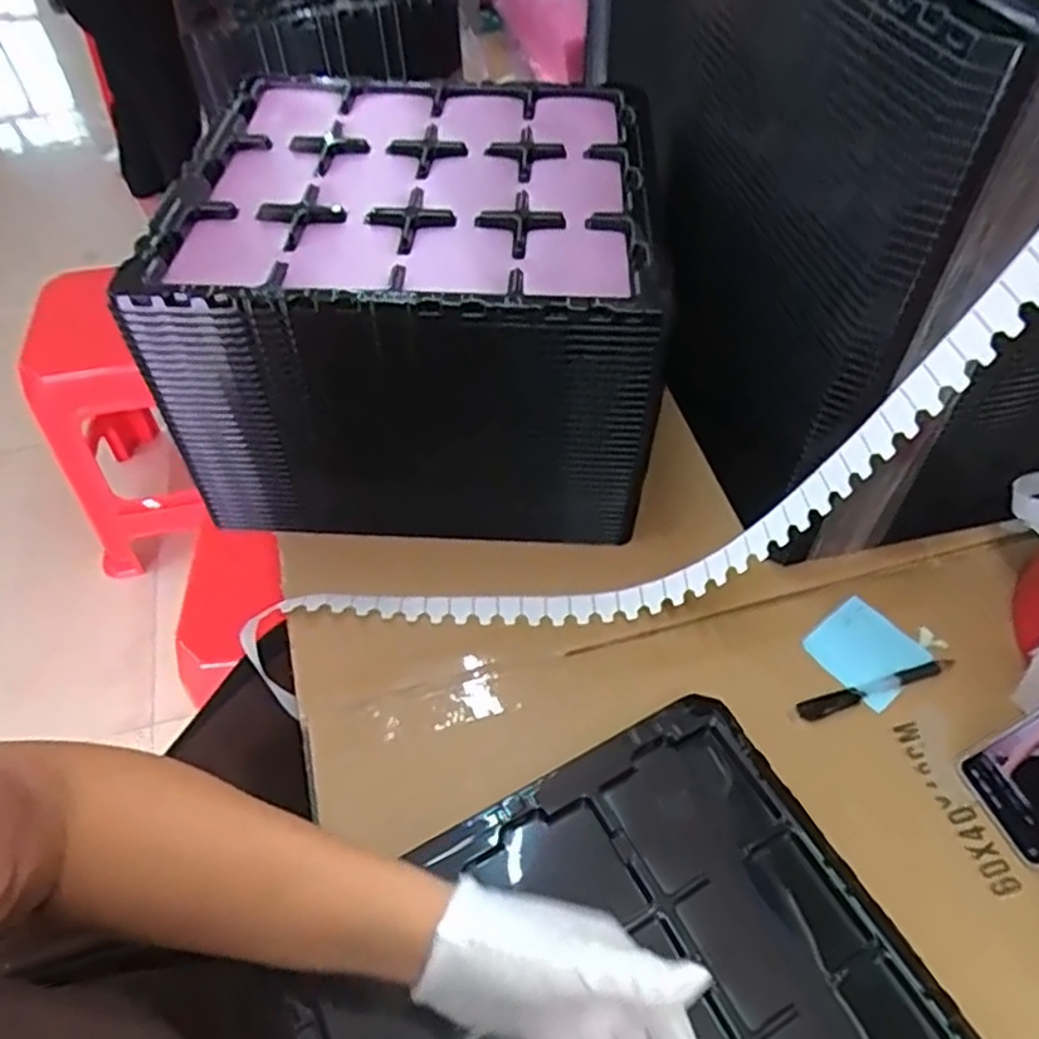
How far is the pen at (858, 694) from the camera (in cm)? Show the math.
Edges: (796, 713), (951, 665)
True size across the line of sight ≈ 12.4 cm
Apparent size = sqrt((951 - 796)^2 + (713 - 665)^2) = 162 px
Focal length ≈ 760 px
Distance = focal length * true size / apparent size = 760 * 12.4 / 162 = 58.2 cm
